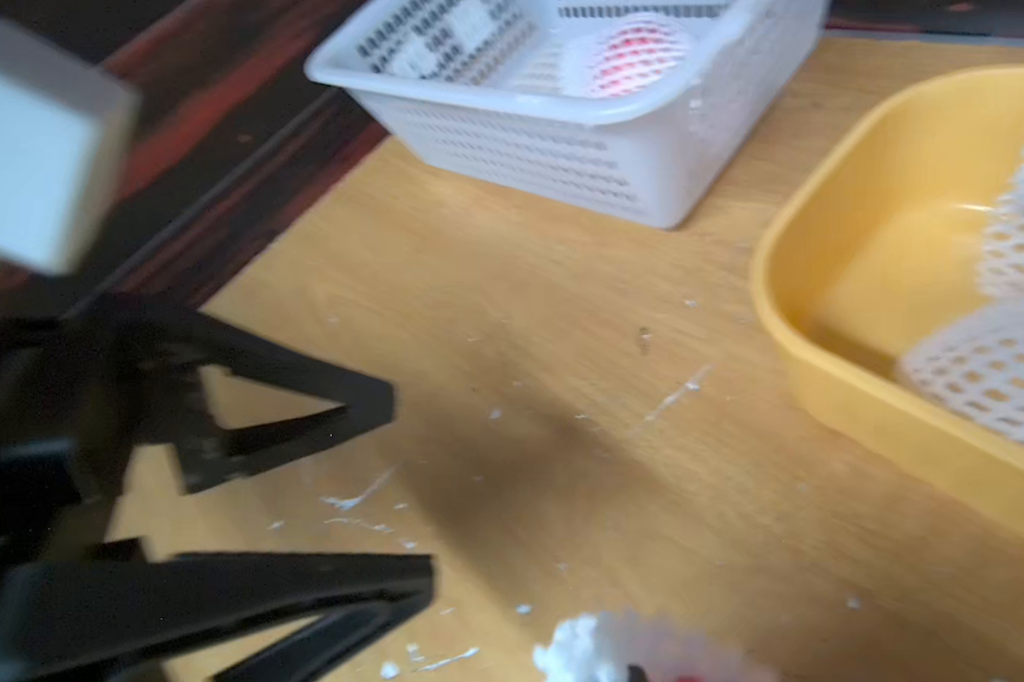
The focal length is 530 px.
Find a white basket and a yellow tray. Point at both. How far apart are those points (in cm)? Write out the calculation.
White basket: pixel (442, 56), depth: about 47.7 cm
Yellow tray: pixel (865, 258), depth: about 27.1 cm
Difference in the image plane: about 35.6 cm
Depth difference = 47.7 - 27.1 = 20.6 cm
Straight-line distance = sqrt(difference in the image plane^2 + depth difference^2) = sqrt(35.6^2 + 20.6^2) = 41.1 cm
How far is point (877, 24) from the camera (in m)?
0.396
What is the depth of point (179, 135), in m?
0.501
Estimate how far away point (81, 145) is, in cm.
8.6
